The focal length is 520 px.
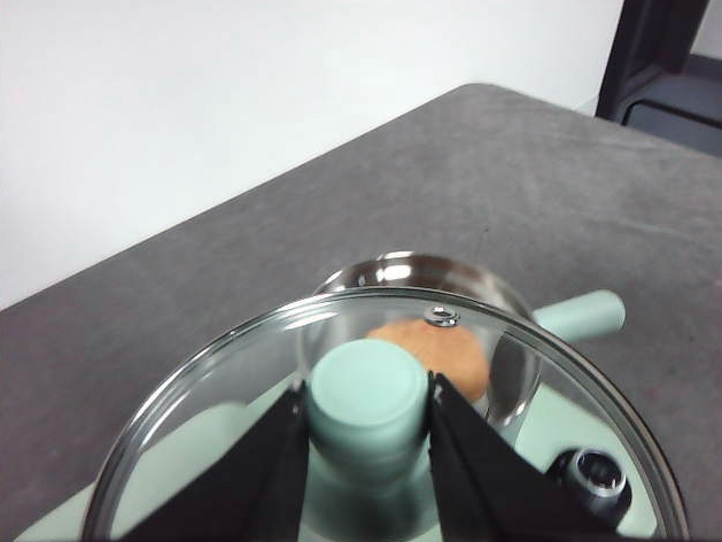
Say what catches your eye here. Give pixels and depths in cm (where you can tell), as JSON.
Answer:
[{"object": "glass lid", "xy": [532, 374]}, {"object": "potato", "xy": [434, 354], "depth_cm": 18.8}, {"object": "steamer", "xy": [417, 271], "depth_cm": 38.7}]

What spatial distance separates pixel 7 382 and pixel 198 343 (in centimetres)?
17.1

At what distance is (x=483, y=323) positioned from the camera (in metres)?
0.189

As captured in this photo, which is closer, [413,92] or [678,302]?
[678,302]

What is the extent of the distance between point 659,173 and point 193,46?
2.065 ft

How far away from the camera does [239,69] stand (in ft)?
2.051

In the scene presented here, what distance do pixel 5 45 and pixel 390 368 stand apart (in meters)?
0.505

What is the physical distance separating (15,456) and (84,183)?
0.908 ft

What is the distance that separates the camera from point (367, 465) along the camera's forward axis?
11.3cm

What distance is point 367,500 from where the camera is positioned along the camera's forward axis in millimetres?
121

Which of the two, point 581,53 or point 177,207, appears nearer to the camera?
point 177,207

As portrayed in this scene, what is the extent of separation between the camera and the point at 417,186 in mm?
716

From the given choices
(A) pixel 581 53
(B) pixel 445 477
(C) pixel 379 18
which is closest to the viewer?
(B) pixel 445 477

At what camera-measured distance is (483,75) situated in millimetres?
994

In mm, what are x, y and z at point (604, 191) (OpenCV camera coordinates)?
(328, -108, 702)

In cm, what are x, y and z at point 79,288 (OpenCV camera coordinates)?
(-30.7, 1.9, 57.7)

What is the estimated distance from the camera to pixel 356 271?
14.82 inches

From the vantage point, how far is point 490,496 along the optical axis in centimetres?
7.4
